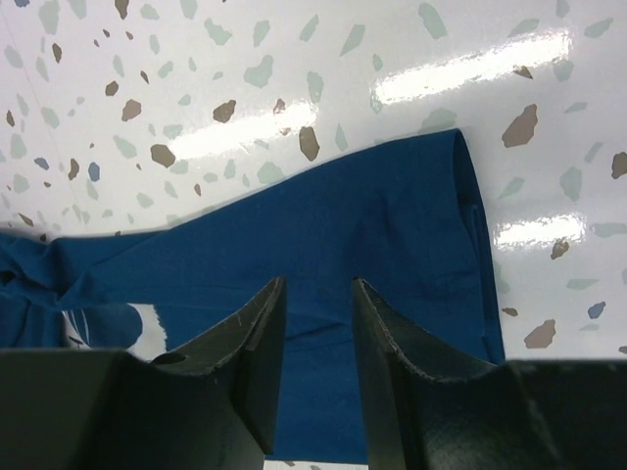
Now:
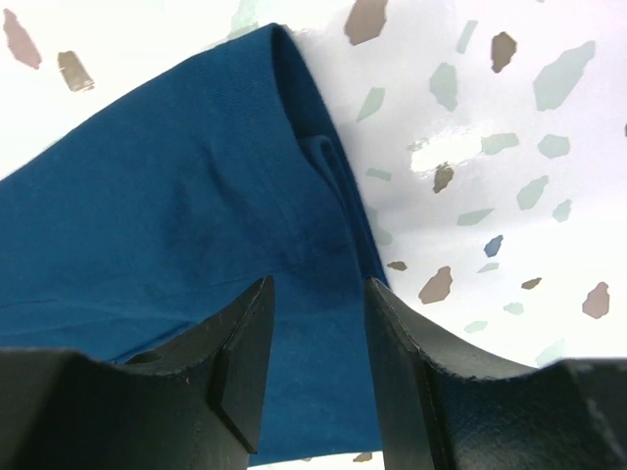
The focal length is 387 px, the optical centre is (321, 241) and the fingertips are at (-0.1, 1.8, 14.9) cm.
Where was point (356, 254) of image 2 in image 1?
[481, 296]
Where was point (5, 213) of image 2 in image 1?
[235, 222]
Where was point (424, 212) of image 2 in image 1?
[540, 273]
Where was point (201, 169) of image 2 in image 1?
[378, 215]
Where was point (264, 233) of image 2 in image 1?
[412, 267]
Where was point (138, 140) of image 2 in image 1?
[340, 188]
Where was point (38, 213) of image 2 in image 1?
[256, 226]
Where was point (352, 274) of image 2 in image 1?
[476, 311]
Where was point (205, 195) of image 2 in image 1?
[376, 233]
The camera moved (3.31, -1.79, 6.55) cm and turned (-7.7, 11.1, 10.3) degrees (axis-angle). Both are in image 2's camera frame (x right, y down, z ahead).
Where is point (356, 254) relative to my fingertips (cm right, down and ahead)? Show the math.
In image 1: (481, 296)
Lens distortion: small
Corrected for the turn = (481, 296) rotated by (7.7, -11.1, -10.3) degrees = (401, 221)
Disparity in x = 401 - 356 = 45 px
Pixels from centre = 401 - 321 = 80 px
Depth = (focal length × move right - pixels from centre × move ahead) / disparity = (387 × 3.31 - 80 × 6.55) / 45 = (1280.97 - 524) / 45 = 756.97 / 45 = 16.8 cm
Right of the camera = (x - centre x) × depth / focal length = (356 - 321) × 16.8 / 387 = 1.5 cm
Down from the camera = (y - centre y) × depth / focal length = (254 - 241) × 16.8 / 387 = 0.6 cm
Offset = (right, down, depth) - fingertips = (1.5, 0.6, 16.8) - (-0.1, 1.8, 14.9) = (1.6, -1.2, 1.9) cm
Between the fingers? no
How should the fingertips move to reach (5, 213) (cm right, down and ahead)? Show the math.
In image 1: (235, 222)
Lens distortion: small
Corrected for the turn = (235, 222) rotated by (7.7, -11.1, -10.3) degrees = (143, 190)
Disparity in x = 143 - 5 = 138 px
Pixels from centre = 143 - 321 = -178 px
Depth = (focal length × move right - pixels from centre × move ahead) / disparity = (387 × 3.31 - (-178) × 6.55) / 138 = (1280.97 - (-1165.9)) / 138 = 2446.87 / 138 = 17.7 cm
Right of the camera ≈ -14.7 cm
Down from the camera ≈ -1.3 cm
Offset = (right, down, depth) - fingertips = (-14.7, -1.3, 17.7) - (-0.1, 1.8, 14.9) = (-14.6, -3.1, 2.8) cm
Between the fingers? no
